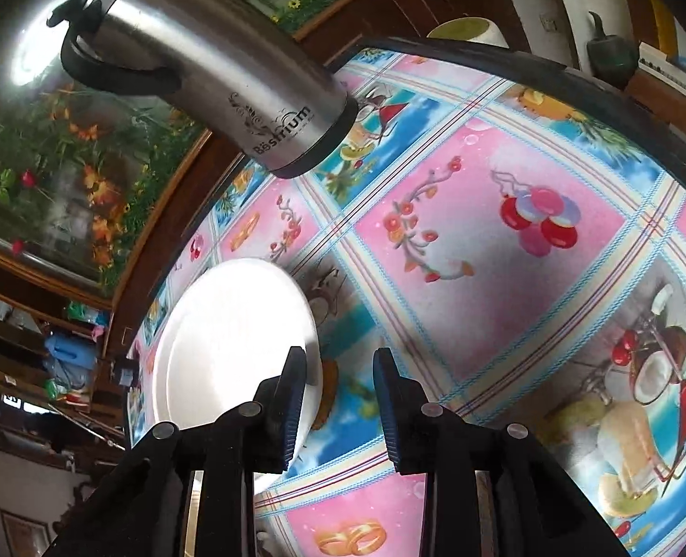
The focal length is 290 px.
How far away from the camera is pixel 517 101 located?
0.481ft

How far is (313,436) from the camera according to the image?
15.9 centimetres

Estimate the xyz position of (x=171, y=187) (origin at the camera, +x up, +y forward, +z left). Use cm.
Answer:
(34.4, 90.1, 63.5)

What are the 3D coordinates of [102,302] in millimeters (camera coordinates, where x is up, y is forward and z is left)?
(-106, 1048, 1175)

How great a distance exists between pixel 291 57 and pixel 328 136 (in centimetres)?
8.4

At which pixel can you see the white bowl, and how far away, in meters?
(229,347), 0.196 meters

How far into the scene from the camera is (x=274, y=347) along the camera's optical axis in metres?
0.185

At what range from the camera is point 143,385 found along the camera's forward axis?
39.3 centimetres

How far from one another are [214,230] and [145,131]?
846 millimetres

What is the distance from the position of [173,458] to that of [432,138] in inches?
8.84

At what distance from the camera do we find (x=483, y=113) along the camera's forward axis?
0.531ft

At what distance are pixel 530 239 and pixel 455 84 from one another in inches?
6.15

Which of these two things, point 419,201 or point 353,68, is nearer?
point 419,201

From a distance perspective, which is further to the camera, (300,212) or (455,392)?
(300,212)

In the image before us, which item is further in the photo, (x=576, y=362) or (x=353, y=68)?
(x=353, y=68)

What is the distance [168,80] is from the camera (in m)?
0.140

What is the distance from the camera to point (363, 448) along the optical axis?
138 mm

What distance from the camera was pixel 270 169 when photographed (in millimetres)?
276
